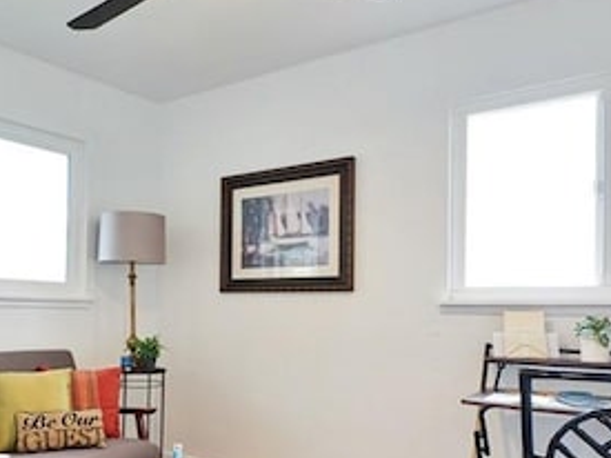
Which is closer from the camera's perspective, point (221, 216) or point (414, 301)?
point (414, 301)

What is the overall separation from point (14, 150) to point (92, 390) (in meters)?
1.51

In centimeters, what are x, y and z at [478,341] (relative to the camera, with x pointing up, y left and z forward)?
(-57, -82, 328)

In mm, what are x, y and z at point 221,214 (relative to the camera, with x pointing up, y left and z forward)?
(89, 573, 4177)

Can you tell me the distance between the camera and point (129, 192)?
4.26 m

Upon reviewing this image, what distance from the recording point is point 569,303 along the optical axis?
3121mm

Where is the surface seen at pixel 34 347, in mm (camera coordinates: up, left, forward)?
(-697, 1602, 3457)

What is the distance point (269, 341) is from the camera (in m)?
3.89

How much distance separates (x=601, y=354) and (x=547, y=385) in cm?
34

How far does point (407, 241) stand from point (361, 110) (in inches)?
31.4

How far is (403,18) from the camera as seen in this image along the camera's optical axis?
348 centimetres

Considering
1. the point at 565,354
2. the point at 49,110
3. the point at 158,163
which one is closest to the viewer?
the point at 565,354

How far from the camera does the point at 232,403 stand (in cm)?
397

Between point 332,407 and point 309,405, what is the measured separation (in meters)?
0.14

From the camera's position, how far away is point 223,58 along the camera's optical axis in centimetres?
385

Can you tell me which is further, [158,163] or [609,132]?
[158,163]

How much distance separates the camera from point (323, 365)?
3.68 m

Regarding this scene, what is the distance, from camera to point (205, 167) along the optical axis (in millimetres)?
4312

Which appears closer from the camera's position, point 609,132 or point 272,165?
point 609,132

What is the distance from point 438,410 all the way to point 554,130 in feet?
4.76

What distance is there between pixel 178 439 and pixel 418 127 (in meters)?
2.49

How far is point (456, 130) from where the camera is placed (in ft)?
11.6

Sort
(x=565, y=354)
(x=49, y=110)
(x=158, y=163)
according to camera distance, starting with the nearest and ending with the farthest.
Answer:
(x=565, y=354), (x=49, y=110), (x=158, y=163)
